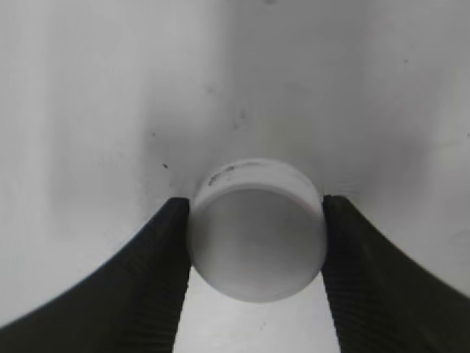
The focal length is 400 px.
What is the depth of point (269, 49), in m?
0.115
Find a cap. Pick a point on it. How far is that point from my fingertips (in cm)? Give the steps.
Where the fingertips would meet: pixel (257, 226), depth: about 12.1 cm
Cap: pixel (258, 230), depth: about 10.4 cm
Ahead = object depth - fingertip depth = 10.4 - 12.1 = -1.7 cm
Right of the fingertips: about 0.0 cm
Down from the fingertips: about -0.3 cm
Total distance = sqrt(ahead^2 + right^2 + down^2) = sqrt((-1.7)^2 + 0.0^2 + (-0.3)^2) = 1.7 cm
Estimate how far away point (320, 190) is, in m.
0.123
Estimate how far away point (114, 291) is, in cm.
7.2
